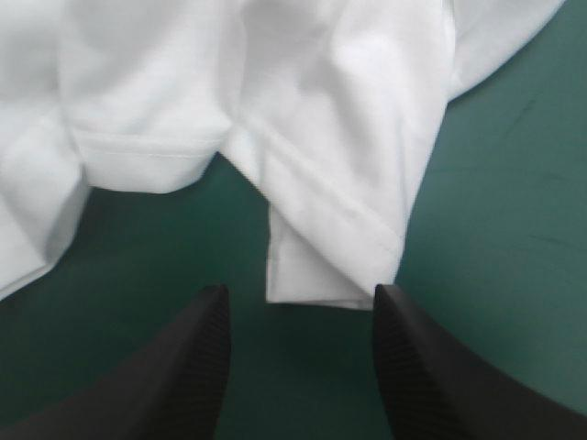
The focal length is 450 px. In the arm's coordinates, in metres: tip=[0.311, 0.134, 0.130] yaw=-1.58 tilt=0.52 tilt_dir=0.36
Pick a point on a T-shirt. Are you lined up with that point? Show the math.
T-shirt: at (313, 266)
Going straight down, the gripper lands at: (320, 301)
Gap right in the picture: about -0.003 m
Gap up in the picture: about 0.013 m
Picture right, in the arm's axes = (cos(yaw), sin(yaw)) = (cos(-1.58), sin(-1.58)) = (-0.009, -1.000)
Picture up, in the arm's axes = (-sin(yaw), cos(yaw)) = (1.000, -0.009)
Move = gap right * picture right + gap up * picture up = -0.003 * (-0.009, -1.000) + 0.013 * (1.000, -0.009) = (0.013, 0.003) m
Target = tip + move = (0.311, 0.134) + (0.013, 0.003) = (0.324, 0.137) m
Length of the move = sqrt(0.013^2 + 0.003^2) = 0.013 m
Lined up (within 0.02 m)? 0.013 < 0.02, so yes
